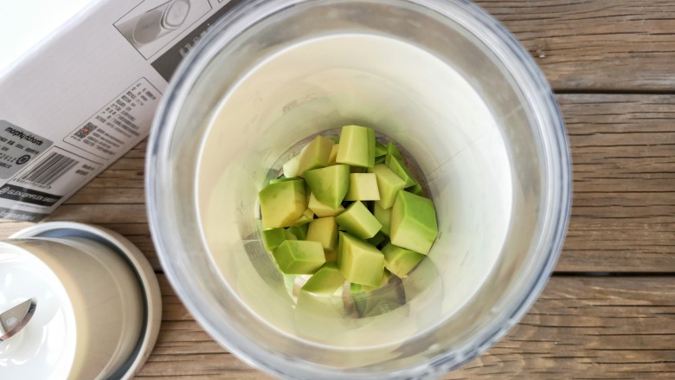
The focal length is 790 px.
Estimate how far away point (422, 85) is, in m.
0.255
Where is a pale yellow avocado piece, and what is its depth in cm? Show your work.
Location: (359, 260)
Edges: (338, 237), (379, 284)
Size in pixels = sqrt((379 - 338)^2 + (284 - 237)^2) = 62 px
Physical size ≈ 2.0 cm
Distance = focal length * physical size / size in pixels = 790 * 2.0 / 62 = 25.5 cm
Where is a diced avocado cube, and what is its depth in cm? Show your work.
Location: (413, 222)
Edges: (407, 191), (420, 253)
Size in pixels = sqrt((420 - 407)^2 + (253 - 191)^2) = 63 px
Physical size ≈ 2.1 cm
Distance = focal length * physical size / size in pixels = 790 * 2.1 / 63 = 26.3 cm
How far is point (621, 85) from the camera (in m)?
0.313
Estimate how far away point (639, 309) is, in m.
0.314
